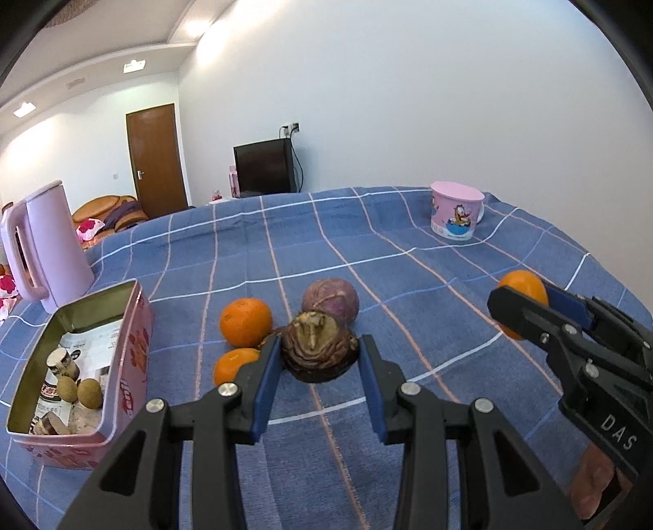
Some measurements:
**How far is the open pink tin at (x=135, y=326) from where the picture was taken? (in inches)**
Approx. 7.1 in

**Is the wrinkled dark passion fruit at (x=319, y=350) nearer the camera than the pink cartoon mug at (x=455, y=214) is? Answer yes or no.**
Yes

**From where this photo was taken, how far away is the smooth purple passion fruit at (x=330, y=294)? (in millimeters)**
Approx. 192 mm

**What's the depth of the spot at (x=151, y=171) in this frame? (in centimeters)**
Approx. 308.8 cm

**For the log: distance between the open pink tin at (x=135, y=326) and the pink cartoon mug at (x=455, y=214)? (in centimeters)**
Approx. 45.7 cm

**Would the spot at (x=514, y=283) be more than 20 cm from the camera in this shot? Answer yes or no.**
No

